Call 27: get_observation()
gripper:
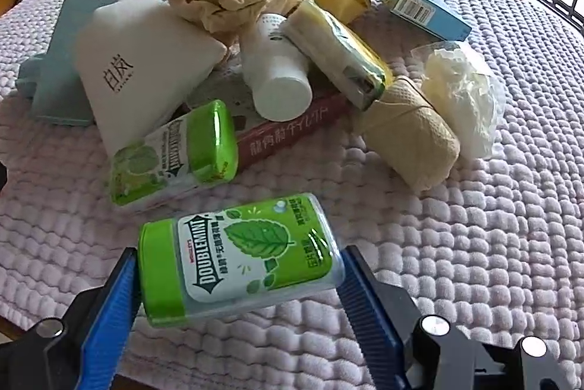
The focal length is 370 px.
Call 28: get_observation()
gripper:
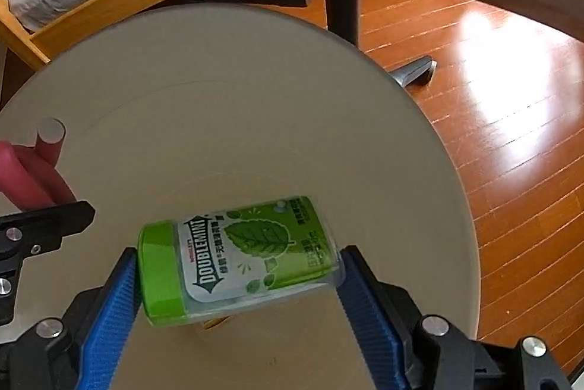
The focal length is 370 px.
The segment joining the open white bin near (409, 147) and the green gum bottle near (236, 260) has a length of 89 mm.
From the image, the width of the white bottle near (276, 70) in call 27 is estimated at 31 mm.
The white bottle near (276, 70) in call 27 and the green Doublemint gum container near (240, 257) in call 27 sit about 87 mm from each other.
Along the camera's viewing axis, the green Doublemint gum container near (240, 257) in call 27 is 114 mm out.
